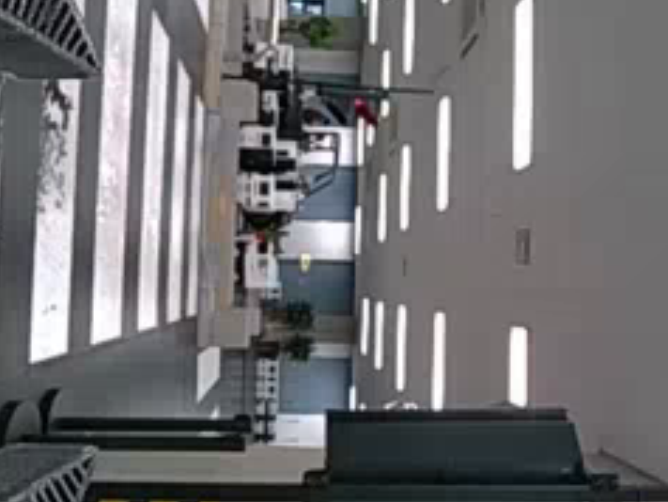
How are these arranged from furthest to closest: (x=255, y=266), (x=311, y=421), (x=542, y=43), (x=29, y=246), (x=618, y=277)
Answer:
1. (x=311, y=421)
2. (x=255, y=266)
3. (x=542, y=43)
4. (x=618, y=277)
5. (x=29, y=246)

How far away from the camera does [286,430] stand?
11.460 m

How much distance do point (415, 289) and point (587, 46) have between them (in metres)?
4.693

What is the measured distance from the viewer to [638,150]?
294.2 centimetres

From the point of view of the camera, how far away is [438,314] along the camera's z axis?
6.710 metres

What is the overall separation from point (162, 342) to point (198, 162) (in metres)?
2.247

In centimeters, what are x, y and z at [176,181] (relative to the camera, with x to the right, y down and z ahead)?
(-132.3, -57.8, 509.1)

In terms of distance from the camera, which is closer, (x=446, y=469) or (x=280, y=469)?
(x=446, y=469)

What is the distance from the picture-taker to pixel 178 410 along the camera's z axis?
537.1 cm

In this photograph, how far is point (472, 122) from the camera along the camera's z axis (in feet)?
18.621

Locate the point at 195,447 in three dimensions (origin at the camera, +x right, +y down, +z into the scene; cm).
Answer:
(-51.4, 73.0, 224.3)

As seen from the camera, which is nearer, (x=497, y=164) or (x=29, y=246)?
(x=29, y=246)

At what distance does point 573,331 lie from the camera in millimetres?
3546

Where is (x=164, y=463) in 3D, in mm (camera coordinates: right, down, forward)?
(-666, 839, 2368)

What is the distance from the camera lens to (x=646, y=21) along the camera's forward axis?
2.913 m

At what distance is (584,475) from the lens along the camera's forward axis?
1.627 metres

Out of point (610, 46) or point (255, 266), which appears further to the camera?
point (255, 266)

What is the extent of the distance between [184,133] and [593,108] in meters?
3.452

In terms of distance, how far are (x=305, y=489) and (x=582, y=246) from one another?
2535 mm

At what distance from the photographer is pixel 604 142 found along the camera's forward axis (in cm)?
326.5

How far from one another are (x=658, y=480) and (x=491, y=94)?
133.86 inches

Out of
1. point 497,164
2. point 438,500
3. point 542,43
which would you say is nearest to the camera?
point 438,500

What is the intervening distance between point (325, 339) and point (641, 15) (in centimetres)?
922.2
